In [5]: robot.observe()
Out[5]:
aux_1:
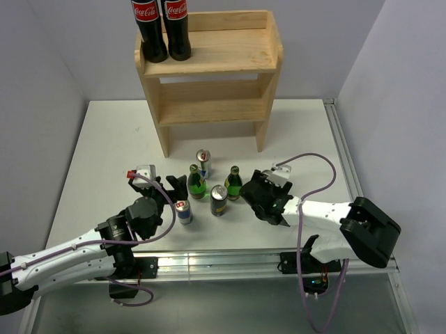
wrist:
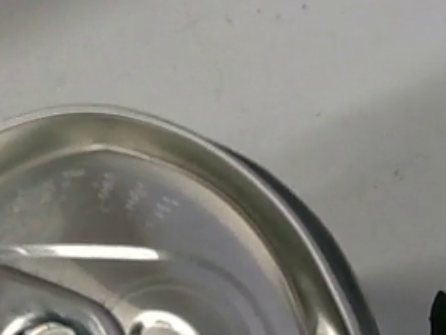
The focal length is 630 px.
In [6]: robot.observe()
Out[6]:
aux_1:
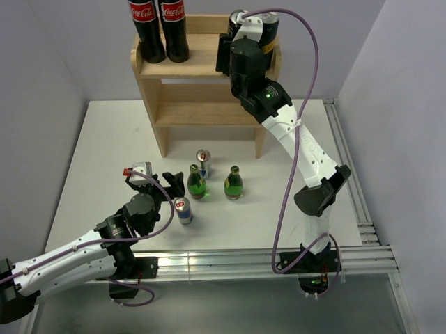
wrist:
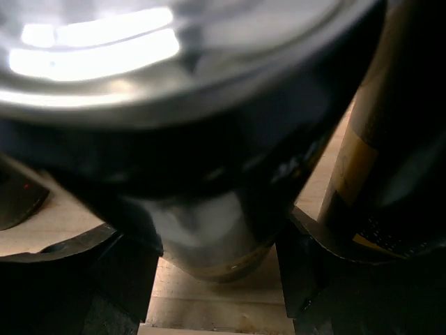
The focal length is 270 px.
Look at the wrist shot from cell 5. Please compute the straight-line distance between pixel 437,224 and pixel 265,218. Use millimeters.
115
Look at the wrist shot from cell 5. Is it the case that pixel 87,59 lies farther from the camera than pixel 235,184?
Yes
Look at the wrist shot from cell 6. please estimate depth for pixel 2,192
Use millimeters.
164
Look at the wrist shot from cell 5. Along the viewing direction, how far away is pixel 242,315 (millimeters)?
91
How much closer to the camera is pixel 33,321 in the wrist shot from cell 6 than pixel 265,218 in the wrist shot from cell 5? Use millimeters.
66
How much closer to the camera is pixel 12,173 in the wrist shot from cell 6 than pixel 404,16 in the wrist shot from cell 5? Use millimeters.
48
